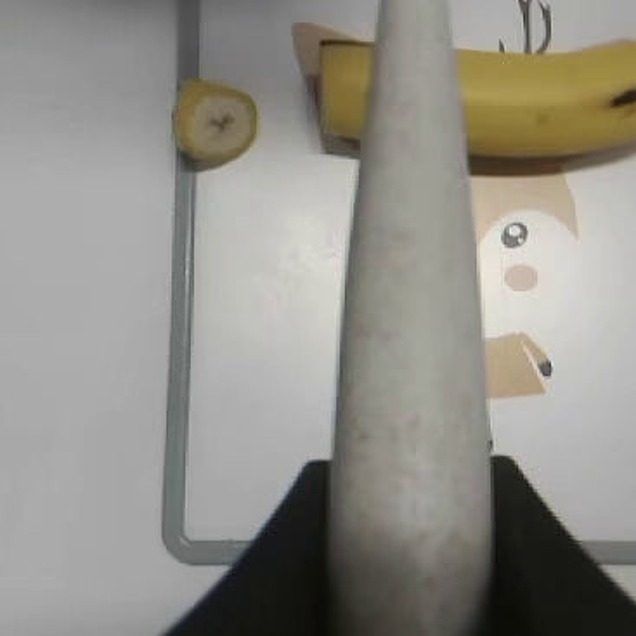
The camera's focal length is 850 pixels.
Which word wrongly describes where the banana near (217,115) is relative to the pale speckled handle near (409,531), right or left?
Right
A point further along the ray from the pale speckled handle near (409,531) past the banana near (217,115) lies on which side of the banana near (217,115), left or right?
Left
